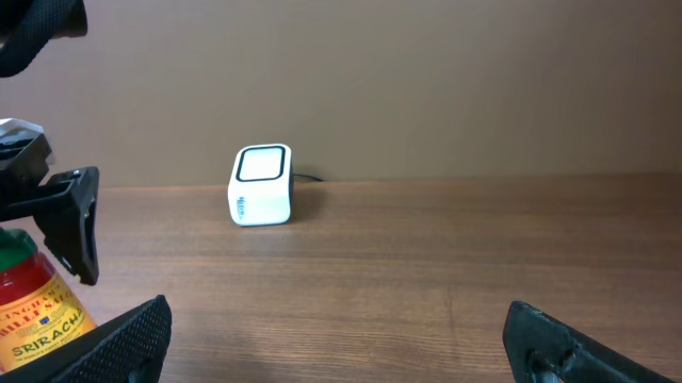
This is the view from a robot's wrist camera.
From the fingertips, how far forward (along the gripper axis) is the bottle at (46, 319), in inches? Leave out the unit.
3.8
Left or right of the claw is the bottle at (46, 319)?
left
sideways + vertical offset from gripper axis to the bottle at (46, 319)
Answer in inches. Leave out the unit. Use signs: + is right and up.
(-7.6, -4.0)
